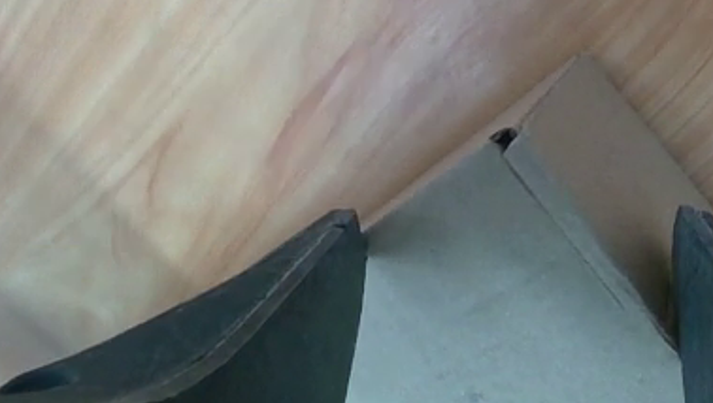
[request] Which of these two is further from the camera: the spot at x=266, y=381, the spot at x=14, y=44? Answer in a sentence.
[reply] The spot at x=14, y=44 is further away.
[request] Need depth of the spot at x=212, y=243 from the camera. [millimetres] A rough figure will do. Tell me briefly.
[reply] About 247 millimetres.
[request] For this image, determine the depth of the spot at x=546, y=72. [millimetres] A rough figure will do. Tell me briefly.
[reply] Maybe 178 millimetres.
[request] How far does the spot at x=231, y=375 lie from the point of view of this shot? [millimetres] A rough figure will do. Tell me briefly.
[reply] Around 87 millimetres.
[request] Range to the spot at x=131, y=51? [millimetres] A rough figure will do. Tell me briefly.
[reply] Maybe 228 millimetres.
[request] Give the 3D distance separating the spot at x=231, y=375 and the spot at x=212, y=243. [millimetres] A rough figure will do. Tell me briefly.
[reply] 163 millimetres
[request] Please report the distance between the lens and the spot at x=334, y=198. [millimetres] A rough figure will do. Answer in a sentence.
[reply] I'd say 221 millimetres.
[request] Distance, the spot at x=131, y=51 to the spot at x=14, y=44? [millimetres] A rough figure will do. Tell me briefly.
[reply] Around 39 millimetres.
